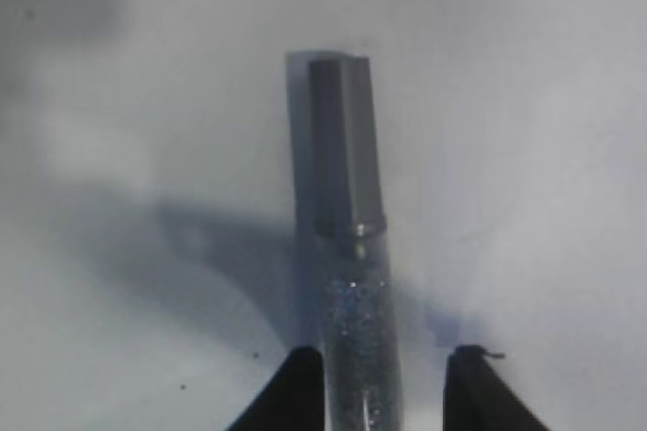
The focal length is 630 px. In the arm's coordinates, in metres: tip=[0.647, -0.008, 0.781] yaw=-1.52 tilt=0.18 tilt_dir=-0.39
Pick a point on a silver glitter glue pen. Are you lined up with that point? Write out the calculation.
Silver glitter glue pen: pixel (355, 325)
Where the gripper would land: (383, 380)
Offset right in the picture ≈ -0.006 m
Offset up in the picture ≈ 0.012 m
Picture right, in the arm's axes = (cos(yaw), sin(yaw)) = (cos(-1.52), sin(-1.52)) = (0.051, -0.999)
Picture up, in the arm's axes = (-sin(yaw), cos(yaw)) = (0.999, 0.051)
Move = offset right × picture right + offset up × picture up = -0.006 × (0.051, -0.999) + 0.012 × (0.999, 0.051) = (0.012, 0.007) m
New position = tip + move = (0.647, -0.008) + (0.012, 0.007) = (0.659, -0.001) m
Length of the move = √(0.012² + 0.007²) = 0.014 m
Lined up (within 0.02 m)? 0.014 < 0.02, so yes
